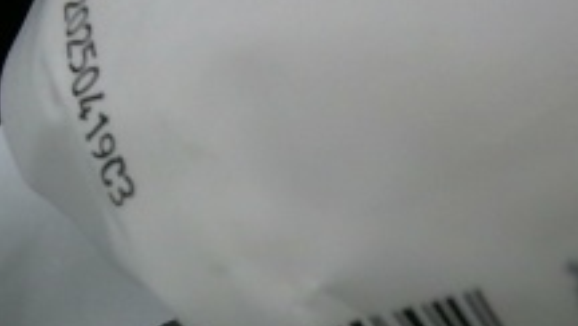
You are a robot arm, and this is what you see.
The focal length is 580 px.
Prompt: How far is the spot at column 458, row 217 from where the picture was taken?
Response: approximately 0.050 m

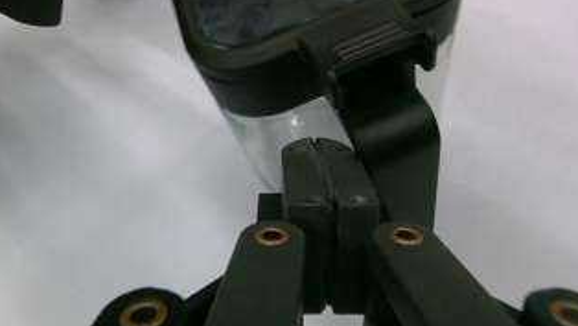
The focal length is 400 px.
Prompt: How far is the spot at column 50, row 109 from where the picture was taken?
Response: approximately 0.229 m

